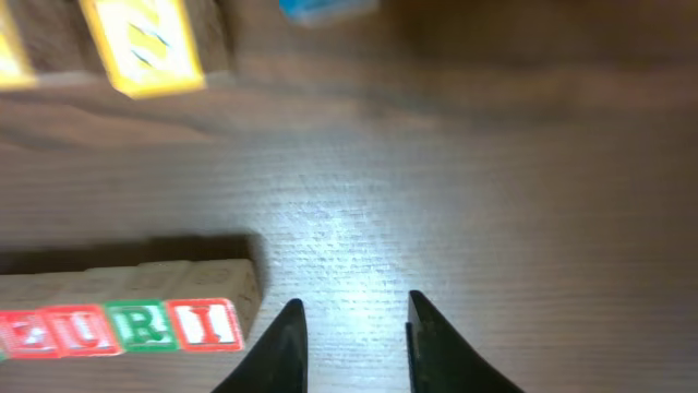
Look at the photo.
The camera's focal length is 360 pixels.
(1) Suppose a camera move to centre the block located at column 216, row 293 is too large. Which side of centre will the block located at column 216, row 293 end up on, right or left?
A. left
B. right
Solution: B
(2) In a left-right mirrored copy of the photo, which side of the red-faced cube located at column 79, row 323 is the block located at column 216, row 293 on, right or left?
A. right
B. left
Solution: B
